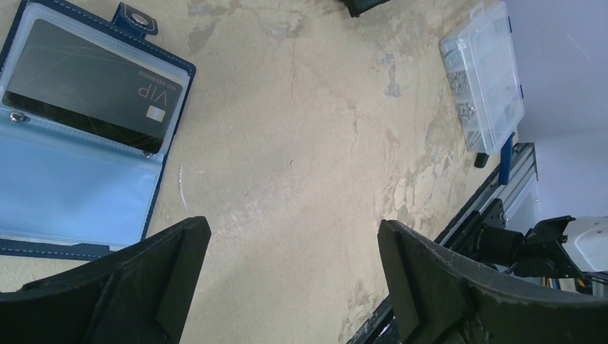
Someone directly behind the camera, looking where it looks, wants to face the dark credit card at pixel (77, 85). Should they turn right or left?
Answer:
left
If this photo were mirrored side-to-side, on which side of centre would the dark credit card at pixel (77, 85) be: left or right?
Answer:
right
